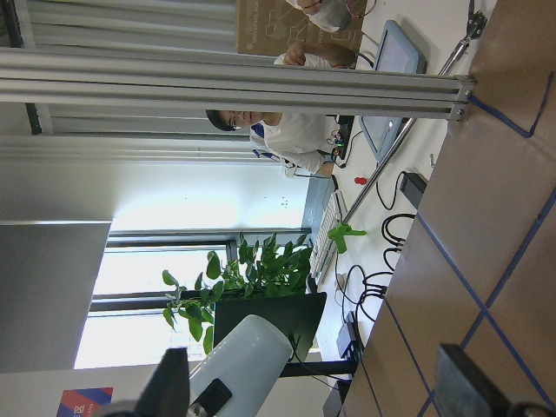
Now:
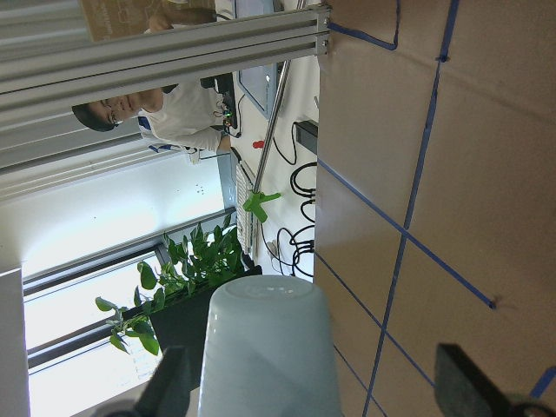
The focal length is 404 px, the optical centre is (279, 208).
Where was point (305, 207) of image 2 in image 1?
[388, 253]
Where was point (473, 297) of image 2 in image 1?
[537, 397]
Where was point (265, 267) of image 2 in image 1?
[329, 296]
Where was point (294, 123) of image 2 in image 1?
[402, 172]
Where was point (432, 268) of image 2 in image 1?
[502, 354]
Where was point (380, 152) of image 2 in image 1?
[484, 227]
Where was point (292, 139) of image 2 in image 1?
[395, 186]
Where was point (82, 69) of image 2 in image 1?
[248, 84]
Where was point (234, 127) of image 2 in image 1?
[342, 157]
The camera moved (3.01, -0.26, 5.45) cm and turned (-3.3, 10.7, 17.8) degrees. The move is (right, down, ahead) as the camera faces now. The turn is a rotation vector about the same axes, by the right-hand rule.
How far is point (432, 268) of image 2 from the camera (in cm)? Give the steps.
Match in image 1: (502, 354)
Lens distortion: small
Without the rotation = (502, 354) rotated by (3.3, -10.7, -17.8) degrees = (437, 261)
Disparity in y = 261 − 268 = -7 px, too small to triangulate
Depth ≈ 57.0 cm
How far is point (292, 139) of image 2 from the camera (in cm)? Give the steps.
Match in image 1: (395, 186)
Lens distortion: small
Without the rotation = (395, 186) rotated by (3.3, -10.7, -17.8) degrees = (303, 142)
Disparity in x = 303 − 292 = 11 px
Pixels from centre = 303 − 279 = 24 px
Depth = (focal length × move right − pixels from centre × move ahead) / disparity = (404 × 3.01 − 24 × 5.45) / 11 = (1216.04 − 130.8) / 11 = 1085.24 / 11 = 98.7 cm
